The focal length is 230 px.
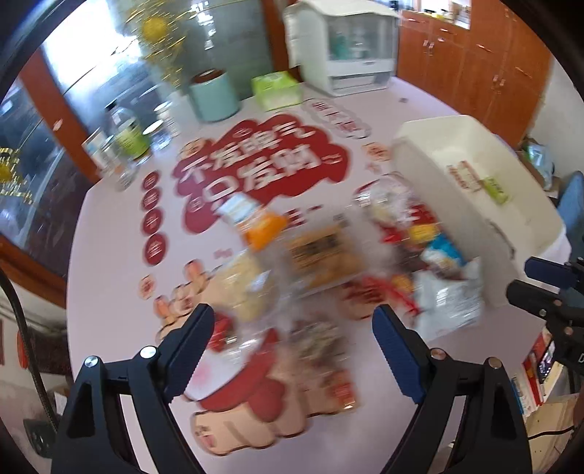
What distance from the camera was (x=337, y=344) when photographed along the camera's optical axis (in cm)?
21.8

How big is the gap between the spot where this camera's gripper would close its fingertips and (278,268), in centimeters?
12.5

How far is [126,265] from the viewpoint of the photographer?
32.6cm

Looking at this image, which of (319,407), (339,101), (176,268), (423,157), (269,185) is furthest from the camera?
(339,101)

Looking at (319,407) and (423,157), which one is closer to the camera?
(319,407)

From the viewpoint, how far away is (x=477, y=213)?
0.643 ft

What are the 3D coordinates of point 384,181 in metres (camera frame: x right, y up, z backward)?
(0.137, 0.096, -0.295)

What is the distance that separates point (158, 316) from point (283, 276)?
0.657 ft

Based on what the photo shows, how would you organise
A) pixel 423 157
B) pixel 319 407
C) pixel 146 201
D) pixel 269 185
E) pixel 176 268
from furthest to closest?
1. pixel 146 201
2. pixel 269 185
3. pixel 176 268
4. pixel 423 157
5. pixel 319 407

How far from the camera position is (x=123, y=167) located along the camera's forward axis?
43.6cm

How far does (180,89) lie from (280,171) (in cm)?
41.9

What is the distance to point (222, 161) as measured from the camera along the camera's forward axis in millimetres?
411

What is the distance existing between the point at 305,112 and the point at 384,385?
0.549 m

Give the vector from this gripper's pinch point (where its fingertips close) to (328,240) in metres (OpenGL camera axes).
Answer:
(0.044, 0.043, -0.121)

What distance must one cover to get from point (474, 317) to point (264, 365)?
249 millimetres

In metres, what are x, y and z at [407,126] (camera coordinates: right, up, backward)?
(0.187, 0.193, -0.286)

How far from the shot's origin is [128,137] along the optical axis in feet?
1.295

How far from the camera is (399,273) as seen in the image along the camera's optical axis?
0.235 m

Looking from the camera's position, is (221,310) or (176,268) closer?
(221,310)

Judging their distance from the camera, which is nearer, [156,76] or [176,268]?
[176,268]

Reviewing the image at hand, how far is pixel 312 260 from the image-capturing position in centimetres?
24.8

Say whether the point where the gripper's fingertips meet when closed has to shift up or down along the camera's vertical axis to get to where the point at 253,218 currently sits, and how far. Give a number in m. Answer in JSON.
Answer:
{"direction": "up", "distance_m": 0.071}

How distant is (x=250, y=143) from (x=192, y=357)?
0.439m

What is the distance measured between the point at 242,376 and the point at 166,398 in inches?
8.08

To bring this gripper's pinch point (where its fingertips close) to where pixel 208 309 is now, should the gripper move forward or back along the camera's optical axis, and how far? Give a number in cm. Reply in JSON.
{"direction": "back", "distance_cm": 2.7}

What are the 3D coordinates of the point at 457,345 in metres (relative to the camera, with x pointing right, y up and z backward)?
(0.215, -0.127, -0.208)

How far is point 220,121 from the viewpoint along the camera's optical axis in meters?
0.499
